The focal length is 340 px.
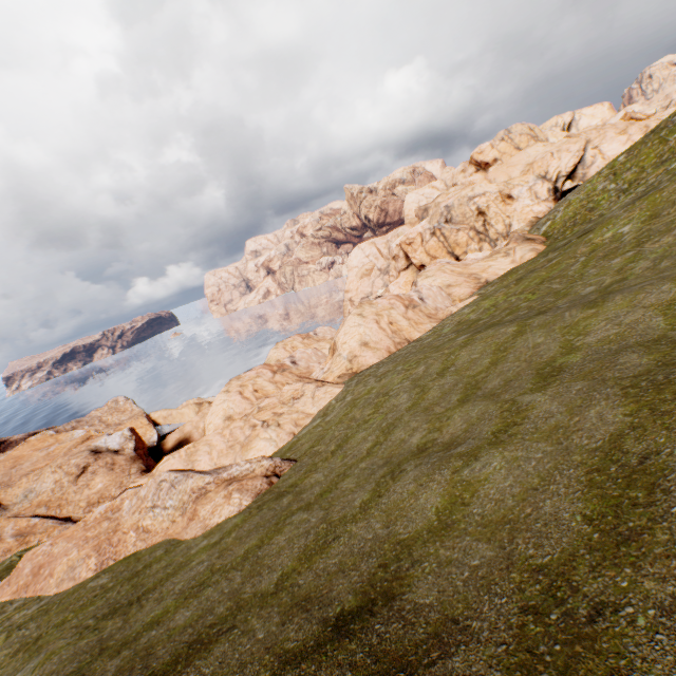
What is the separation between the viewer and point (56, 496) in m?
32.4

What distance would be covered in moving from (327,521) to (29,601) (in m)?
17.8

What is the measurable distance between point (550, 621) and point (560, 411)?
574 centimetres

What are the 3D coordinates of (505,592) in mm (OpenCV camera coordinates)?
(2353, 3570, 4750)

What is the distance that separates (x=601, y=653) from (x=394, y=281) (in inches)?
3070

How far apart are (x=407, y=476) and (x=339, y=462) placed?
229 inches

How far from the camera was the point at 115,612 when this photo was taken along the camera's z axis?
11305 millimetres

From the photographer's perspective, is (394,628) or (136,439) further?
(136,439)

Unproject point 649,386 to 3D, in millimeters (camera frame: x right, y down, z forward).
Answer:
(6791, 1049, 7379)

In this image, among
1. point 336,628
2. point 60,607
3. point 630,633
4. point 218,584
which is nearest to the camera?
point 630,633

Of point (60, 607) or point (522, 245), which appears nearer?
point (60, 607)

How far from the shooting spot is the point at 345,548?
27.5ft

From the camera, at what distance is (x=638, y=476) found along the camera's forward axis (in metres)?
5.26

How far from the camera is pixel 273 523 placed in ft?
40.7

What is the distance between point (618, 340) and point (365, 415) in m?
11.9

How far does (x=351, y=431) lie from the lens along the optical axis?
18391 millimetres

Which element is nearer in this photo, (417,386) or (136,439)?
(417,386)

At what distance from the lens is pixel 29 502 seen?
32.5 m

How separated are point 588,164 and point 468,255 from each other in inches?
1028

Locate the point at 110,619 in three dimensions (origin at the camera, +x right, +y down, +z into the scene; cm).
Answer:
(-734, 908, 1091)

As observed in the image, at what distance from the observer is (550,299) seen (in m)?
21.2

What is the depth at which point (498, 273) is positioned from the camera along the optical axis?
45438 millimetres

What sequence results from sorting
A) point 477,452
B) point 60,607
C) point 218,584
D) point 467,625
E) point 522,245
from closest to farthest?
point 467,625, point 477,452, point 218,584, point 60,607, point 522,245
